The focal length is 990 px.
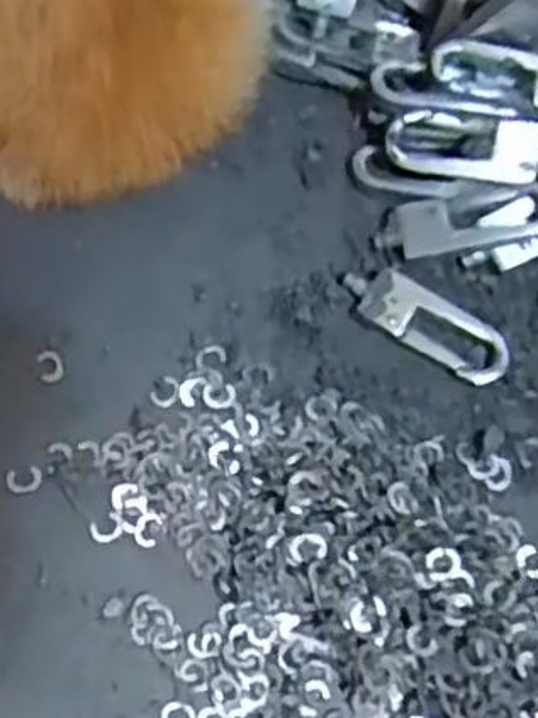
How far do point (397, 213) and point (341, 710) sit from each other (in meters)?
0.12

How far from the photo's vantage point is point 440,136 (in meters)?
0.26

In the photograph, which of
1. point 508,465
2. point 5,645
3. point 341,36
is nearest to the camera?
point 5,645

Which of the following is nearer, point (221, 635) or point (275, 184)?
point (221, 635)

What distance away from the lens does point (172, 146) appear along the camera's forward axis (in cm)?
23.8

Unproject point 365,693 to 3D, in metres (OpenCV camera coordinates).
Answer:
(0.021, 0.074, 0.214)

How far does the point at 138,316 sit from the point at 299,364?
4.2 cm

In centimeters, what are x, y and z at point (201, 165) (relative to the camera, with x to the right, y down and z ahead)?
(-1.8, -4.9, 26.2)

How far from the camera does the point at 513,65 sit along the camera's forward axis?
26.1 cm

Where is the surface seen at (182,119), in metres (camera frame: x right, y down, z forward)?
(-0.020, -0.054, 0.234)

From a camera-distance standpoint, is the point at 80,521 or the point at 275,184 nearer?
the point at 80,521

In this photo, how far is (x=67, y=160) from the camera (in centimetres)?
22.8

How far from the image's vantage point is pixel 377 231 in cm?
26.1

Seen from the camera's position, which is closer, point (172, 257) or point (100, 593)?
point (100, 593)

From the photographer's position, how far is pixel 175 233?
254mm

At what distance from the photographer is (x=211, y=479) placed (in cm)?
22.9

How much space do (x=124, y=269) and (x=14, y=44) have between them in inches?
2.76

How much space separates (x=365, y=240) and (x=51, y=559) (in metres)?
0.11

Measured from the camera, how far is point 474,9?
0.27 meters

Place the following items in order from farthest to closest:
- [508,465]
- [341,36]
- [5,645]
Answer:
[341,36] > [508,465] > [5,645]

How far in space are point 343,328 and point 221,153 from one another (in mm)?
57

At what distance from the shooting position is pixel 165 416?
0.24 metres
